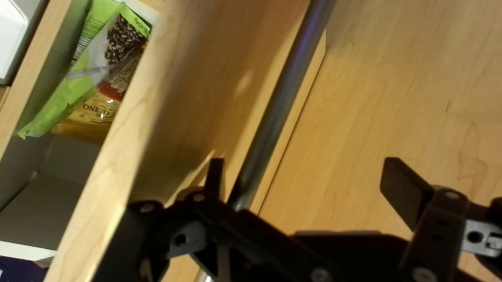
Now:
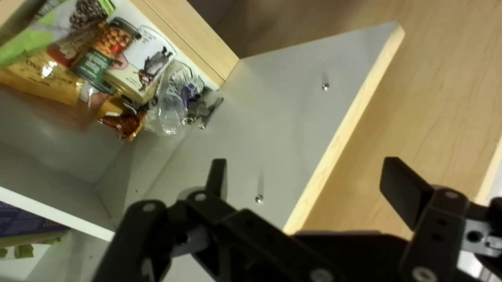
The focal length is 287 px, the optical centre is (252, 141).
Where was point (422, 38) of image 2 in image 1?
out of view
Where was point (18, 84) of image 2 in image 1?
[82, 131]
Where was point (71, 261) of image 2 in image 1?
out of view
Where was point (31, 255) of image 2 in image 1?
out of view
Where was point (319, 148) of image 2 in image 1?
out of view
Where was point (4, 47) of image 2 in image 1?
[45, 109]
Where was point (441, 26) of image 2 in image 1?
out of view
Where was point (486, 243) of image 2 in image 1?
on the gripper
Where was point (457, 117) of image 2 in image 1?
out of view
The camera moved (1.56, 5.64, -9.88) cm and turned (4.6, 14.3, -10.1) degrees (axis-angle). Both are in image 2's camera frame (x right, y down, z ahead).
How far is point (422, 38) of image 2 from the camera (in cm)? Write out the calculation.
Same point in image 1: out of view, so can't triangulate
Depth by eye ≈ 31.6 cm
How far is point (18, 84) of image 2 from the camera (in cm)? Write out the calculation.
Same point in image 1: (82, 131)
Lens distortion: small
With the camera's turn undone = (82, 131) rotated by (-4.6, -14.3, 10.1) degrees = (-29, 111)
Parallax in x = -29 - 18 = -47 px
Pixels from centre = -29 - 252 = -281 px
Depth = (focal length × move right - pixels from centre × move ahead) / parallax = (287 × 1.56 - (-281) × (-9.88)) / (-47) = (447.72 - 2776.28) / (-47) = -2328.56 / (-47) = 49.5 cm
